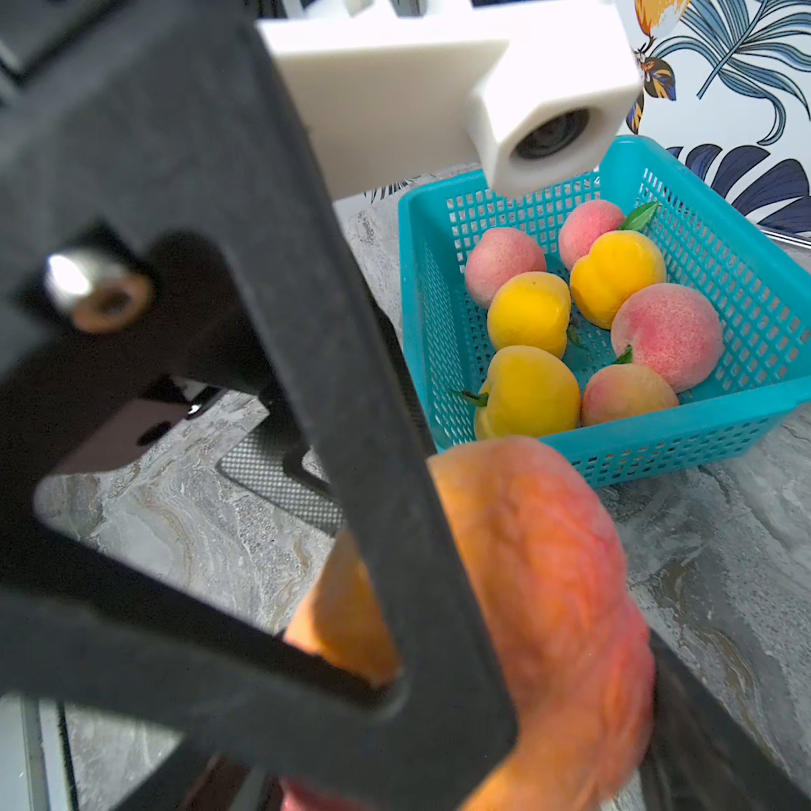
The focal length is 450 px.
In the wrist-mounted camera's picture, how far above or below the tool's aim does the green leaf located at column 643, row 212 appear? [centimetres] Positive means up. -> 4.3
How far ahead of the fingertips, in the direction they point, is the orange-pink peach located at column 666, row 322? [centimetres] -> 25.4
How far does the basket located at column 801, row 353 sit from the gripper fingertips? [centimetres] -> 28.7
How much more forward travel do the fingers need to be level with the green leaf located at column 643, row 212? [centimetres] -> 38.9
Which side of the fingers is the green leaf located at column 643, row 212 on, and how far over? [centimetres] Count right as positive. -> 16.0
Side offset from my fingertips to the orange-pink peach located at column 666, row 322? [centimetres] Positive means right. -> 14.0
